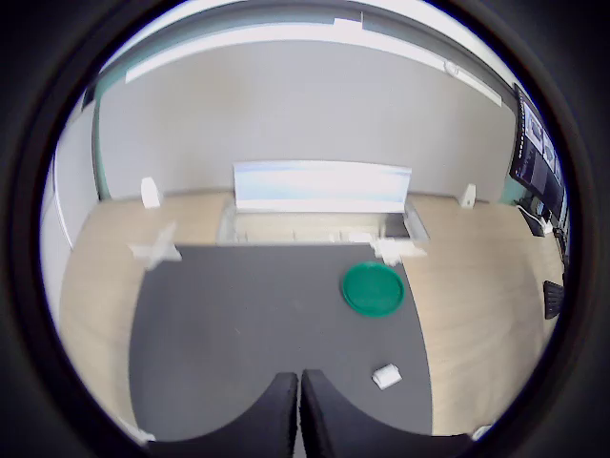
Operator: whether the spot at pixel (x=465, y=182) is farther from the viewer than the spot at pixel (x=368, y=301)
(yes/no)
Robot: Yes.
Operator: Can you tell if the spot at pixel (x=382, y=260) is closer to the camera than the spot at pixel (x=212, y=412)? (yes/no)
Robot: No.
Operator: Which of the spot at pixel (x=151, y=195) and the spot at pixel (x=281, y=331) is at the greater distance from the camera?
Robot: The spot at pixel (x=151, y=195).
Operator: The spot at pixel (x=373, y=149) — depth (millimetres)?
Robot: About 424 mm.
Operator: Could you work out the distance between the spot at pixel (x=382, y=260) and the spot at pixel (x=281, y=331) (millimetres)?
Robot: About 181 mm.
